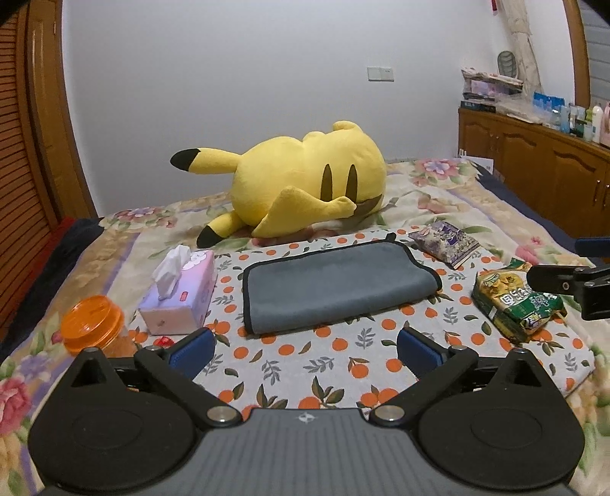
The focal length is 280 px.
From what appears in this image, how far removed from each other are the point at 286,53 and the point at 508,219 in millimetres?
1422

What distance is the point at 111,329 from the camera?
229 millimetres

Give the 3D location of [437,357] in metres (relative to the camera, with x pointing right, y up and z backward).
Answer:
(0.051, -0.037, -0.100)

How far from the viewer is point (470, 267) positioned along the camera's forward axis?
47.1 centimetres

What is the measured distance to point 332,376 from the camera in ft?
1.043

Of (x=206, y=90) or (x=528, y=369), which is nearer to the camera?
(x=528, y=369)

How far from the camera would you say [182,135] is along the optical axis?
143.7 cm

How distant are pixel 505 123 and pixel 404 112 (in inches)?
25.86

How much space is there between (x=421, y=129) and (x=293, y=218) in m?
1.525

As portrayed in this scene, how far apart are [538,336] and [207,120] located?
1.725 metres

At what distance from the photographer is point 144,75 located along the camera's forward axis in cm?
117.8

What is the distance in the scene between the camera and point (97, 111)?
3.960ft

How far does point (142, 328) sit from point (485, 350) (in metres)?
0.511

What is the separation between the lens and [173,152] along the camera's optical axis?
1.475m

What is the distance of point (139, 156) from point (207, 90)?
0.578 meters

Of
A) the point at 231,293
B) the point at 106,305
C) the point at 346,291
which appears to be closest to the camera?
the point at 106,305

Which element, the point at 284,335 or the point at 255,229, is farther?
the point at 255,229

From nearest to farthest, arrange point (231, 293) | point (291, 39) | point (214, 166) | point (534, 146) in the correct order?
point (231, 293) → point (214, 166) → point (534, 146) → point (291, 39)

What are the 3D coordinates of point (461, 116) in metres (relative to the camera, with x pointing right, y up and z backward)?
(1.065, 1.018, -1.561)

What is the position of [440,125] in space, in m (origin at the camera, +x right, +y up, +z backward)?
(0.905, 0.945, -1.621)

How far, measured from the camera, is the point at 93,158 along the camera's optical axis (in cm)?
135.8

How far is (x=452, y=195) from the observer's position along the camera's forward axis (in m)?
0.803

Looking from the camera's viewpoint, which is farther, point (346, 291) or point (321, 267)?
point (321, 267)
